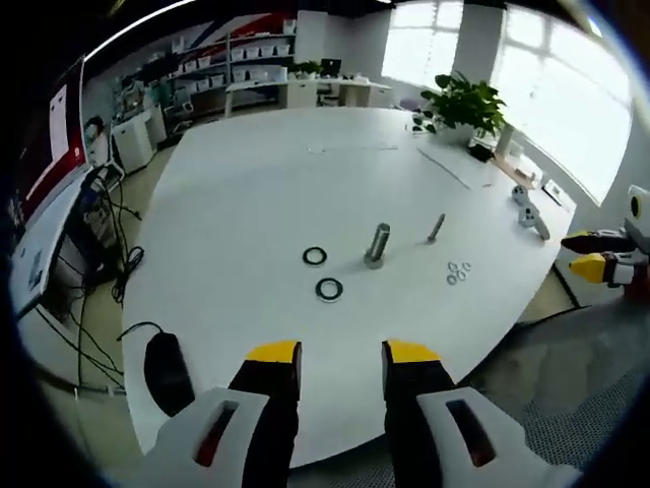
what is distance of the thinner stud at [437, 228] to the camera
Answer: 33.3 centimeters
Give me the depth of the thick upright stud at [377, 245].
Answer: 28.7 centimeters
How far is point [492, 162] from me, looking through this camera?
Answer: 76.8 centimeters
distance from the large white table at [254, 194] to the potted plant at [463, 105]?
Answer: 90.2 centimeters
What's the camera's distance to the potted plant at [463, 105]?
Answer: 65.4 centimeters
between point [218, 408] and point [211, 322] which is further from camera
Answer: Point [211, 322]
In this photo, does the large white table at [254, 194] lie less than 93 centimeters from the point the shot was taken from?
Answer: Yep
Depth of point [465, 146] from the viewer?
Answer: 82.3 centimeters
